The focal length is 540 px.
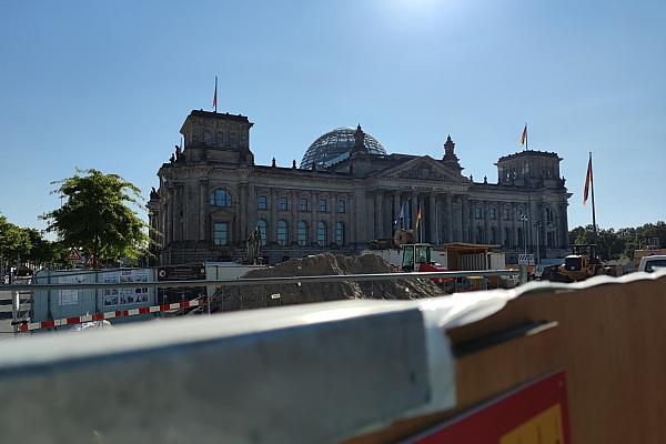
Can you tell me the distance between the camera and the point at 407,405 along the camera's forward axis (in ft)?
4.58

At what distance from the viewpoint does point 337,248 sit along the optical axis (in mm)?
74875

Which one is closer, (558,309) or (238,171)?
(558,309)

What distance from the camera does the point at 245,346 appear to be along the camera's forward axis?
111cm

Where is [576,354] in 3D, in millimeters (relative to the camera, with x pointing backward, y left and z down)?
(-2521, -1143, 622)

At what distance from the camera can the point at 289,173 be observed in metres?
72.2

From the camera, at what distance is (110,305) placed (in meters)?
19.2

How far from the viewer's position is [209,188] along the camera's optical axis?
66188mm

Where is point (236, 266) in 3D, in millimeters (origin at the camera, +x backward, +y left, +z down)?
(-31578, 5640, 2641)

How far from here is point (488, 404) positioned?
1817 mm

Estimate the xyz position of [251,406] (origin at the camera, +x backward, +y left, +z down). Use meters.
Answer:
(-1.11, 0.17, 0.38)

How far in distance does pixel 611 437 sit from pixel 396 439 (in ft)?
6.06

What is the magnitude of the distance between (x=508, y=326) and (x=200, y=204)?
65.2m

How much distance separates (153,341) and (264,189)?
2768 inches

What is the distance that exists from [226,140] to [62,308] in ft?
182

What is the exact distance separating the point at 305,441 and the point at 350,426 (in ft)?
0.43

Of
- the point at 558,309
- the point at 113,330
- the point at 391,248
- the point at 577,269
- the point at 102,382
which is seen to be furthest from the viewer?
the point at 391,248

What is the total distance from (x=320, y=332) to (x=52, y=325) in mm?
12545

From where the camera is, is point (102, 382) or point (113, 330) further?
point (113, 330)

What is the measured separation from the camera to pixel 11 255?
209 feet

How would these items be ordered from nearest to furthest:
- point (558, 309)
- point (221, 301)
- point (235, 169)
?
point (558, 309) < point (221, 301) < point (235, 169)

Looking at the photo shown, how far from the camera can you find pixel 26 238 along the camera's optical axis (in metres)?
68.2

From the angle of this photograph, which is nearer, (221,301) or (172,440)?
(172,440)
